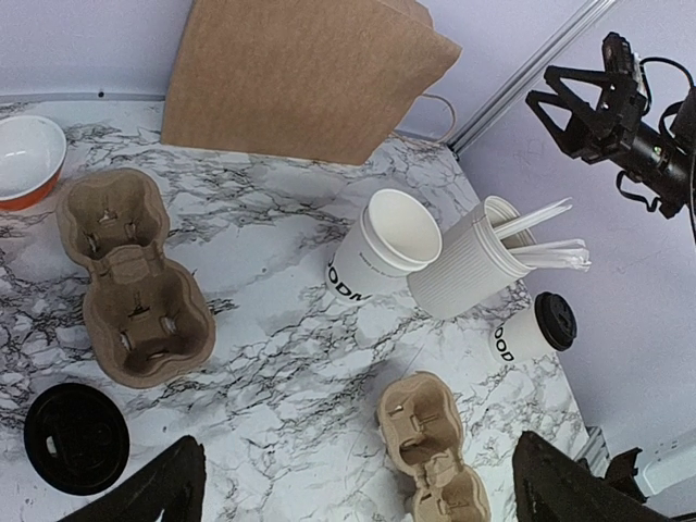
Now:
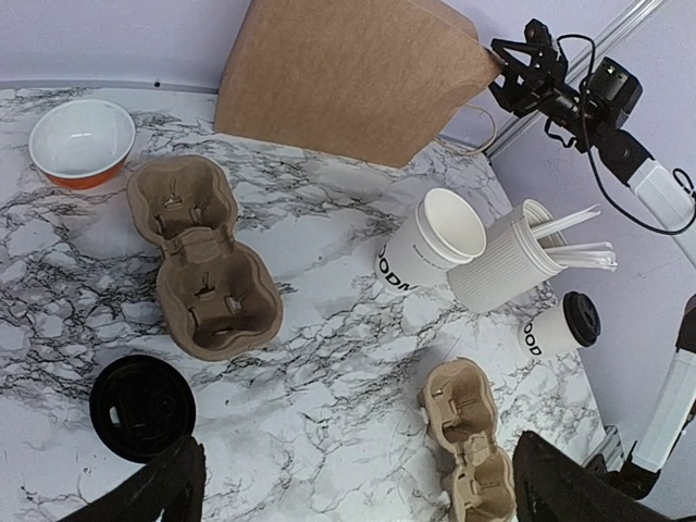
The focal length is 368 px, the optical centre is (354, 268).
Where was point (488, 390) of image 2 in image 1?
[452, 405]
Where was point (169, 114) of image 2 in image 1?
[109, 125]
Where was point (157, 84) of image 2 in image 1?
[100, 94]
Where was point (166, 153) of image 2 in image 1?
[104, 167]
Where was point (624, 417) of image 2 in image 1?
[609, 415]
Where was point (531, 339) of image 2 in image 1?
[502, 345]
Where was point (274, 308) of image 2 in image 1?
[206, 328]
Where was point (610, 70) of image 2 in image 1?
moved
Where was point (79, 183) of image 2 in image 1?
[13, 203]
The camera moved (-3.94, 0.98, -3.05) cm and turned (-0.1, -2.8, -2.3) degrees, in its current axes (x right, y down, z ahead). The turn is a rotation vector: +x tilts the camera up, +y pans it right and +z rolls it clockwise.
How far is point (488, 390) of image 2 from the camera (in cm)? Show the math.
Match in image 1: (452, 405)
Lens distortion: too large to triangulate
Depth by eye ≈ 40.6 cm
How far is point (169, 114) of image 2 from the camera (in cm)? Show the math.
Match in image 1: (109, 125)
Lens distortion: too large to triangulate
Depth by eye ≈ 41.9 cm
